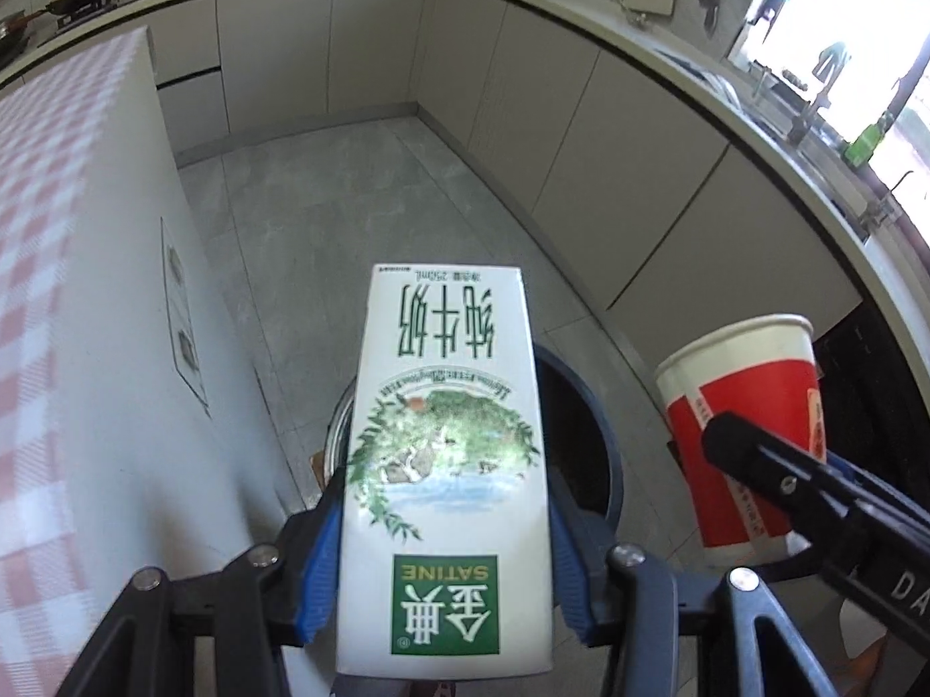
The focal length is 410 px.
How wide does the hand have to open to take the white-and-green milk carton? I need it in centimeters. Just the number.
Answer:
5.0
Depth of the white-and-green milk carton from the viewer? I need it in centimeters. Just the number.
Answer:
8.9
